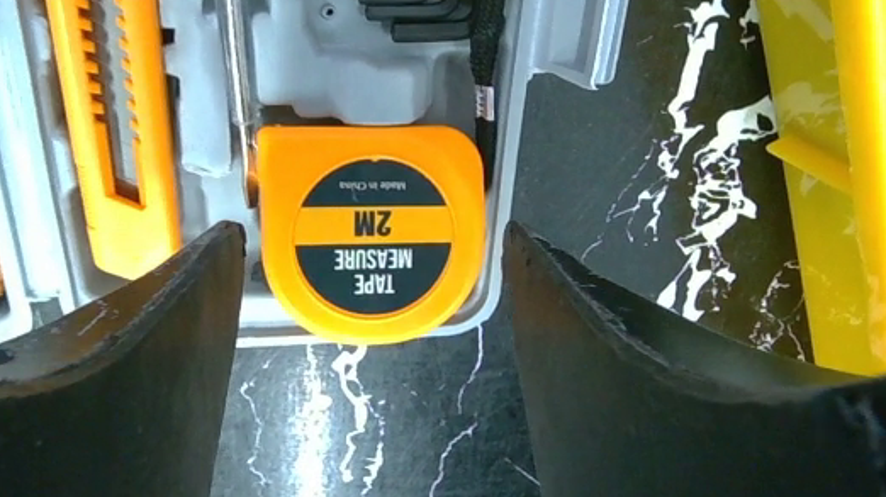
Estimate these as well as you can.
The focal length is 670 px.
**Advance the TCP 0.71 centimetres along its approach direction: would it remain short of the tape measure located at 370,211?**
Yep.

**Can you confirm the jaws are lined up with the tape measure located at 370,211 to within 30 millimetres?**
Yep.

